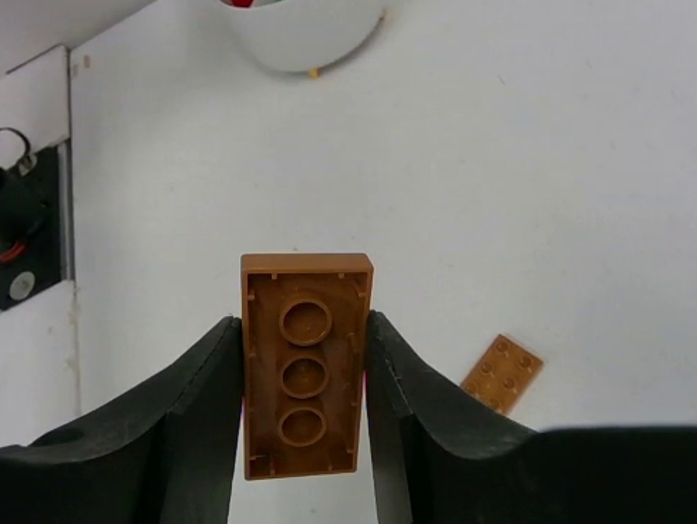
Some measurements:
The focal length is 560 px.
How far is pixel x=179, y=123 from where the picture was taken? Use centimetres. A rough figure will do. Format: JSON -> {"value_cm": 57}
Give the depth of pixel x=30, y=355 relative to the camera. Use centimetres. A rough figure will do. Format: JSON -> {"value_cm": 50}
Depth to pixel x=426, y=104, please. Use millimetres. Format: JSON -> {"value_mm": 472}
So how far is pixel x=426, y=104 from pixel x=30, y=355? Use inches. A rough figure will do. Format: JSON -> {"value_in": 16}
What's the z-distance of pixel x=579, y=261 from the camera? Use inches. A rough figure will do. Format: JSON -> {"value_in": 15}
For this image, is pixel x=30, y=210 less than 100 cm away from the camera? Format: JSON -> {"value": true}
